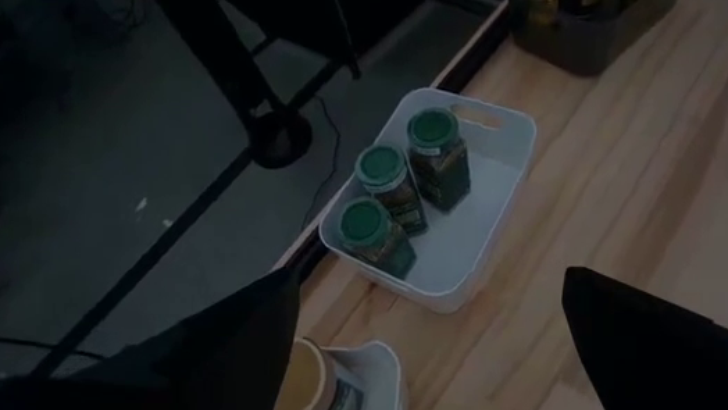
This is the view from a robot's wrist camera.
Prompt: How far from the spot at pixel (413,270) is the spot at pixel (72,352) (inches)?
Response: about 59.7 in

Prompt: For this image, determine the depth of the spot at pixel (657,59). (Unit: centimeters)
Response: about 49.5 cm

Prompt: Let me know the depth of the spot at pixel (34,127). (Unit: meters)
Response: about 2.204 m

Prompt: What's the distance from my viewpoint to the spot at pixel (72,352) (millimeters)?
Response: about 1508 mm

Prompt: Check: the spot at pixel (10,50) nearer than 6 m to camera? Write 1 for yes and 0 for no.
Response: 1

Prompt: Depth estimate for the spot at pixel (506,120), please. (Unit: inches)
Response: about 16.6 in

